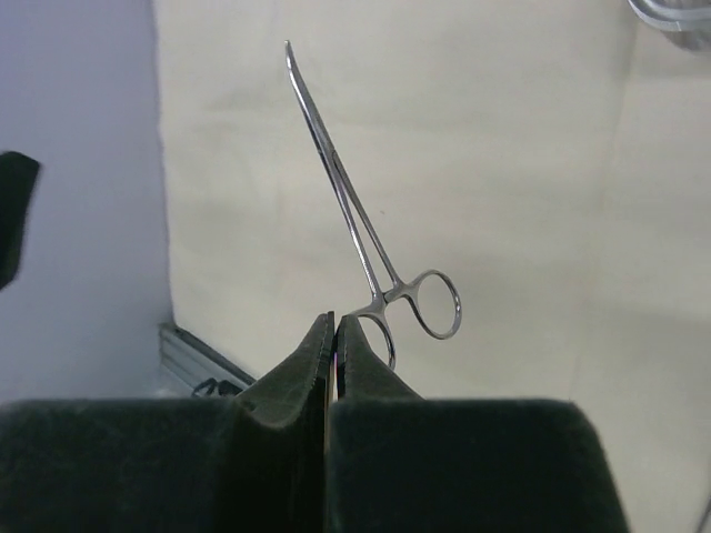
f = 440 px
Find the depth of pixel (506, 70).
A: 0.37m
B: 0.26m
B
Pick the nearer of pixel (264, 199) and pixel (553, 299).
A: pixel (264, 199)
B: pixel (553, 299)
B
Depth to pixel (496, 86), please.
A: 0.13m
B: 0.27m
B
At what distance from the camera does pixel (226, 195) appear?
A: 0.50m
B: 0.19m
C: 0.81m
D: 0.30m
A
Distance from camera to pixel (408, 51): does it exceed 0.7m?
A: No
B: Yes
A
